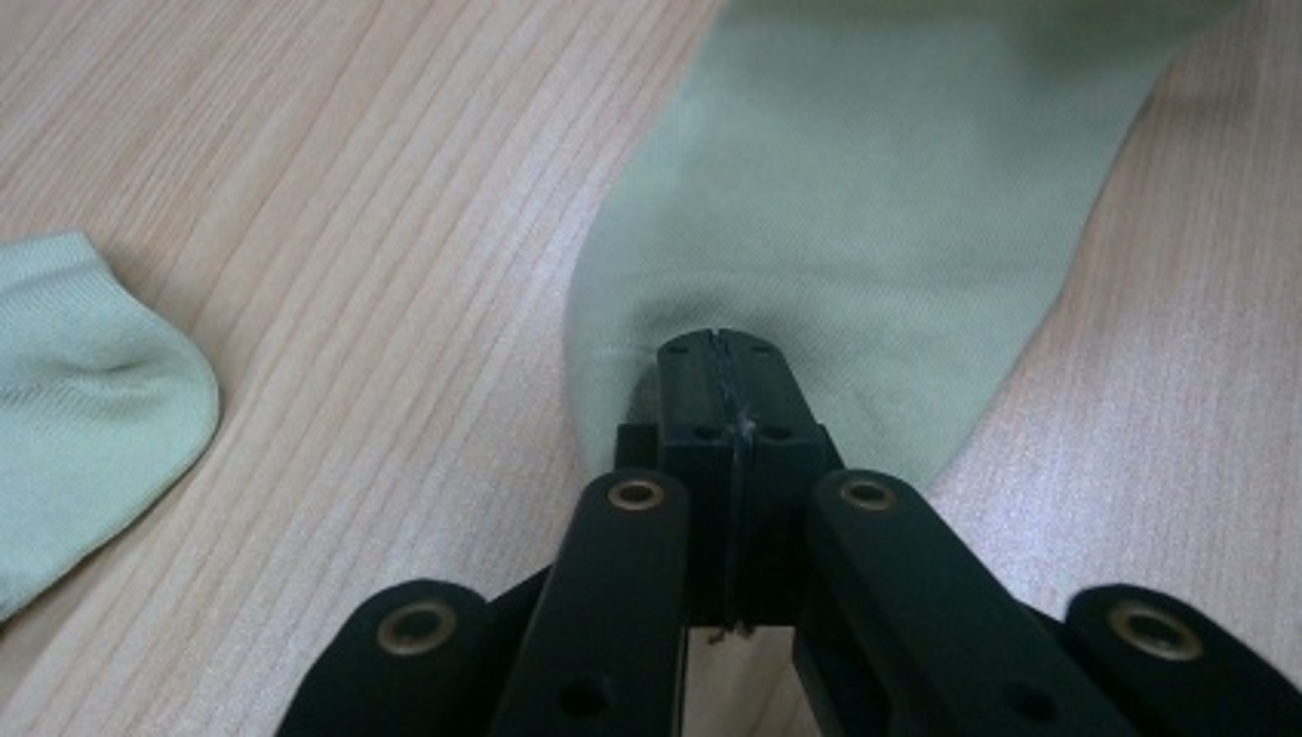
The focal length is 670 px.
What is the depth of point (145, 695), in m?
0.106
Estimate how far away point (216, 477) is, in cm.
11.9
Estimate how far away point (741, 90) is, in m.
0.138
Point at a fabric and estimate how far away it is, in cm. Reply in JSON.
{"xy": [842, 216], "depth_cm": 12.2}
